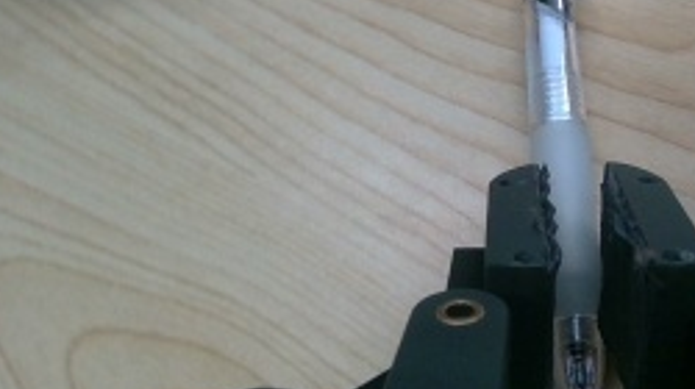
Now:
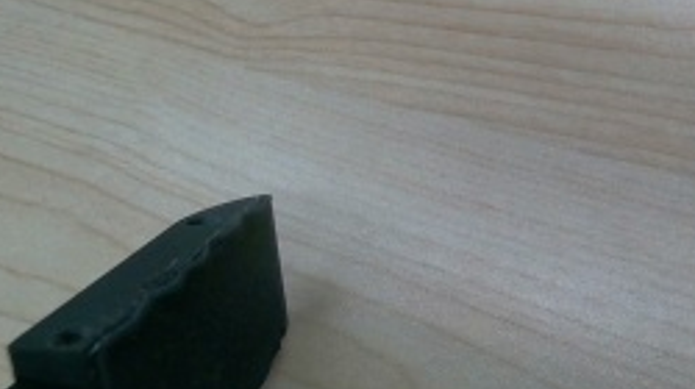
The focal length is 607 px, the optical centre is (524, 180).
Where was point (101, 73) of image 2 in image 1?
[370, 302]
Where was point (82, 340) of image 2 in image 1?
on the gripper
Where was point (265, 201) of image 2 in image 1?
on the gripper
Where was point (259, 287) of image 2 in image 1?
on the gripper
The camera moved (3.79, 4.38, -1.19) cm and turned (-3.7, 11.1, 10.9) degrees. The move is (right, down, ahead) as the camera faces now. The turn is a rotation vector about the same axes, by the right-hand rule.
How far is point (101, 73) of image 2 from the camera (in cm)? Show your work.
In image 1: (370, 302)
Lens distortion: small
With the camera's turn undone = (370, 302) rotated by (3.7, -11.1, -10.9) degrees = (265, 308)
Disparity in y = 308 - 73 = 235 px
Pixels from centre = 308 - 180 = 128 px
Depth = (focal length · move down - pixels from centre · move ahead) / disparity = (607 · 4.38 - 128 · (-1.19)) / 235 = (2658.66 - (-152.32)) / 235 = 2810.98 / 235 = 12.0 cm
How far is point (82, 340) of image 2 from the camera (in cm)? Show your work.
In image 1: it moves with the camera, so can't triangulate
Estimated depth ≈ 5.3 cm
